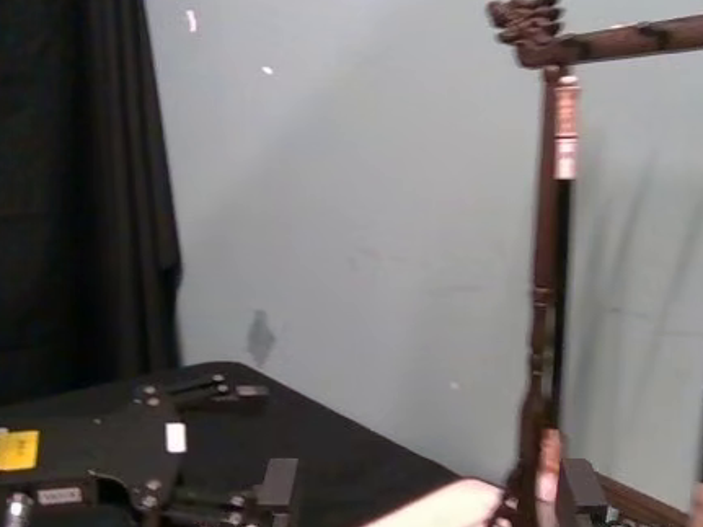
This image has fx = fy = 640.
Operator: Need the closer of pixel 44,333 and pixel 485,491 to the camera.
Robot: Pixel 485,491
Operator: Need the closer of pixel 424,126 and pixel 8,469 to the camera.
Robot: Pixel 8,469
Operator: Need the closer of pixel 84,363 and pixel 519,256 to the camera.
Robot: Pixel 519,256
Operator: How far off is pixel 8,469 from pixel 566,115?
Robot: Roughly 32.1 cm
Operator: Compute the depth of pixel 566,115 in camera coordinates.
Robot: Roughly 30.6 cm
